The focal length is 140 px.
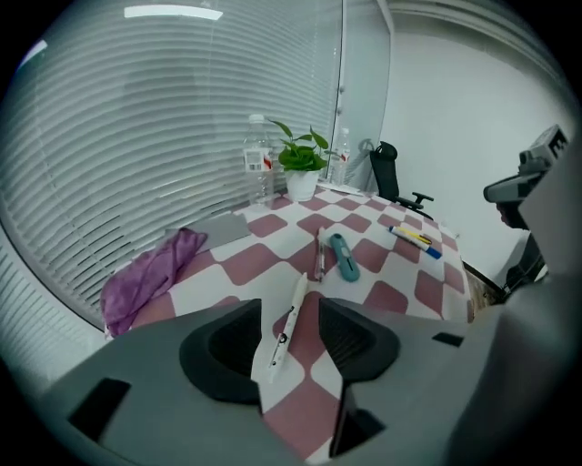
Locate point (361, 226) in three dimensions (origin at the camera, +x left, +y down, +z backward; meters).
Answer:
(-0.177, -0.016, -0.324)

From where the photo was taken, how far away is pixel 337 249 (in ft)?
0.783

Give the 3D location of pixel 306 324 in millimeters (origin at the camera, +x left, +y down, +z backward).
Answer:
(-18, 113, -150)

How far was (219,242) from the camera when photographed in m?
0.254

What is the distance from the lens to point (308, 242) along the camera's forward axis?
0.885ft

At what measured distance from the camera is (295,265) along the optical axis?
0.224 metres

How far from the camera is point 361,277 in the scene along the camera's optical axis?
0.677ft

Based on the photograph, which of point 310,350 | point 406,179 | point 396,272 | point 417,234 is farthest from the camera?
point 406,179

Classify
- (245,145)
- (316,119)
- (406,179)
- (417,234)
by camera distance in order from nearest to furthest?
(245,145)
(417,234)
(316,119)
(406,179)

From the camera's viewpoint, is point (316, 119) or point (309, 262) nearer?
point (309, 262)

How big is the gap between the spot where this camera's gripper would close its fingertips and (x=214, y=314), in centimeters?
7.0

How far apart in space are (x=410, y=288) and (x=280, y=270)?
8.92 inches

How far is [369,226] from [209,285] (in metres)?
0.370

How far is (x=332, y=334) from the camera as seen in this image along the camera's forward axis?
76 millimetres

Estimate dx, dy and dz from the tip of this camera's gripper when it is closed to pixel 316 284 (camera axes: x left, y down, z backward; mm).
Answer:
(-29, 24, -86)

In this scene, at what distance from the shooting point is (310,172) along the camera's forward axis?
0.346 meters

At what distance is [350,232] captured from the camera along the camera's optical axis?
30.2 cm

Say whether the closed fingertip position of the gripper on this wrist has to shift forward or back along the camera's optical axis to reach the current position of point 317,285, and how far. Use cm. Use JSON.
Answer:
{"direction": "forward", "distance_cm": 8.5}

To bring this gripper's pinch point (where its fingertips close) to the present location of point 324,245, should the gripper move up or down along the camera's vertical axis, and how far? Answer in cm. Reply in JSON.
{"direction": "up", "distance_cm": 2.8}

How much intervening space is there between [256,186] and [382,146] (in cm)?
144.3

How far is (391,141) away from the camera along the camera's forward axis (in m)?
1.138

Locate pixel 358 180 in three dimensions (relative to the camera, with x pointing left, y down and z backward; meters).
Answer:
(-0.683, -0.528, -1.260)

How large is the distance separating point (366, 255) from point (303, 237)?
13.3 centimetres

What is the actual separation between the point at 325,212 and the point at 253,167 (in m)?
0.217

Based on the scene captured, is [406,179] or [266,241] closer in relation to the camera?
[266,241]

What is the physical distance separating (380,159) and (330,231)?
1374 millimetres

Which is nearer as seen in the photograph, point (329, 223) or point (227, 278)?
point (227, 278)
